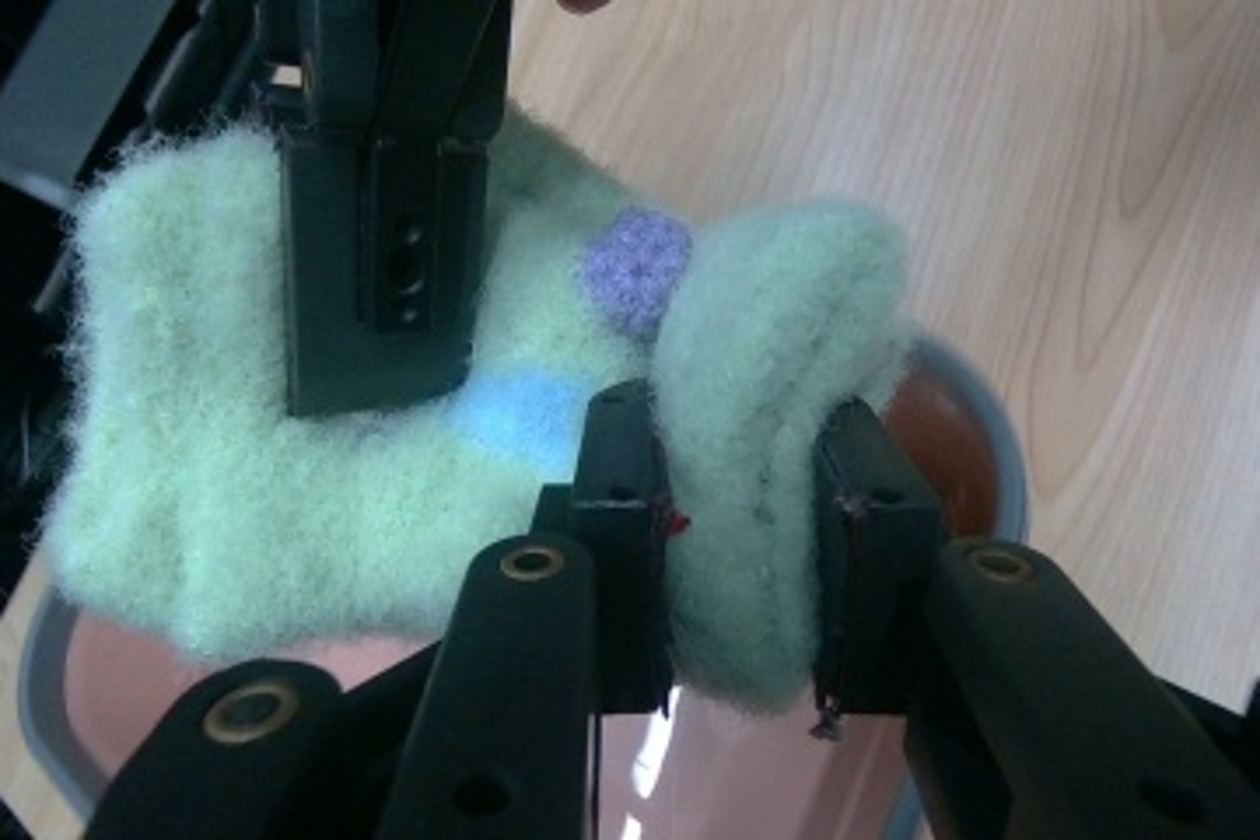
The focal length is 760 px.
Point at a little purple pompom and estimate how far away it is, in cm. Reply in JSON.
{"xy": [638, 253], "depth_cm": 9.2}
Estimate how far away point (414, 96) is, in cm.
8.1
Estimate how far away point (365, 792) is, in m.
0.061
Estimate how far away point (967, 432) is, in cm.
14.5
